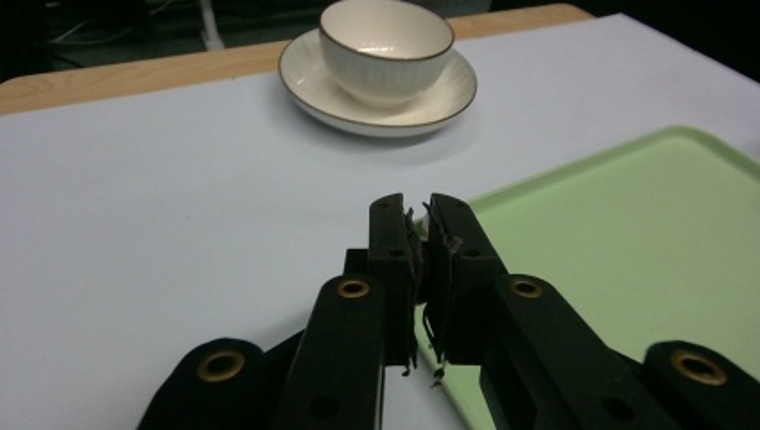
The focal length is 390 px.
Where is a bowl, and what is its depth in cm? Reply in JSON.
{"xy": [386, 40], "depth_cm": 36.5}
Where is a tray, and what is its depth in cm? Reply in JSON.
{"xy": [631, 226], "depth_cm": 29.6}
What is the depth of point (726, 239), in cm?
30.2
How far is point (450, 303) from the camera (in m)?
0.08
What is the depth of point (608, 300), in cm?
24.9
